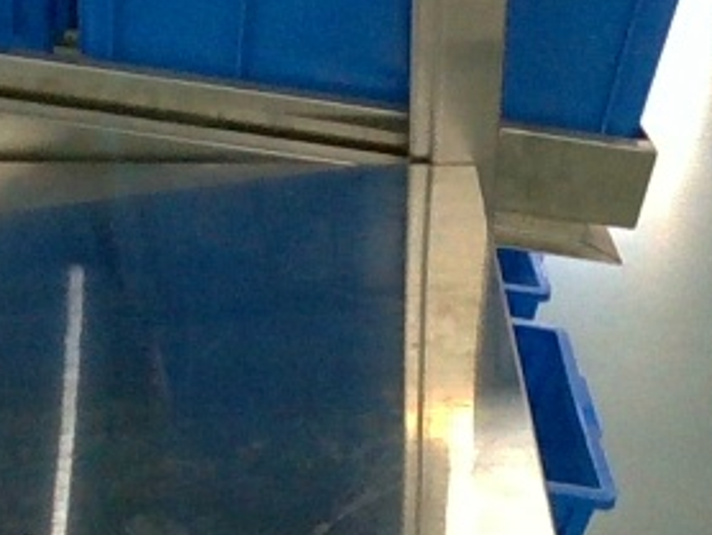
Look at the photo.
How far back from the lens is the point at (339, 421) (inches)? 18.9
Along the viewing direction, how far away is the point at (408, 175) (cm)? 75.7
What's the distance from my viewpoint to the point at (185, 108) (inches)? 31.7
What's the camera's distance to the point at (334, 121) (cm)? 80.8
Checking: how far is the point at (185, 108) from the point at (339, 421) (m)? 0.398
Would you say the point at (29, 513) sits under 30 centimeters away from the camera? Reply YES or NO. NO
